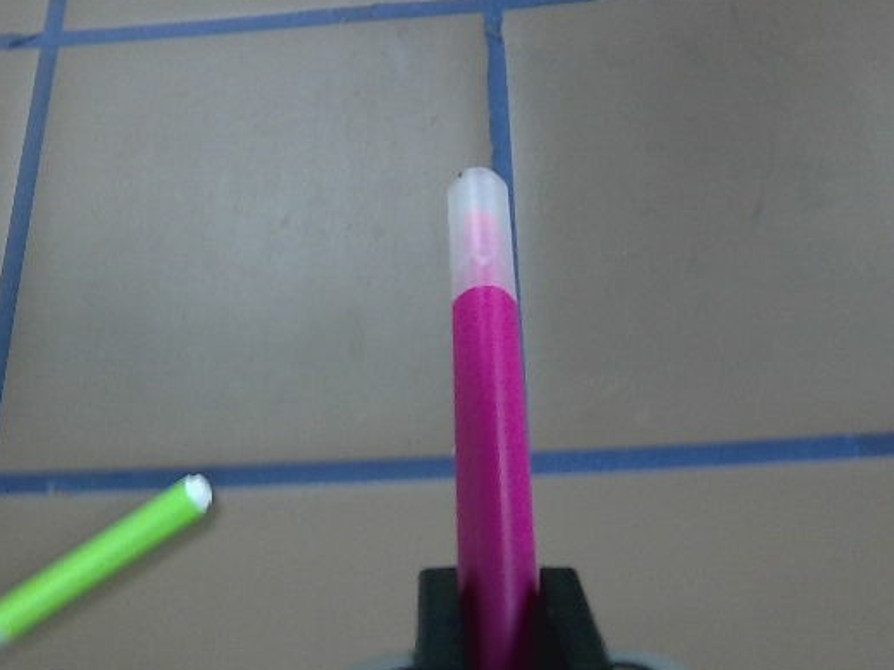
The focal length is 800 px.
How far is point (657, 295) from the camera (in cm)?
35.4
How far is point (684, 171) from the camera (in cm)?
37.3
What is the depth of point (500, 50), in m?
0.405
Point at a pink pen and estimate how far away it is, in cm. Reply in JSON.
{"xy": [498, 579], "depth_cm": 15.1}
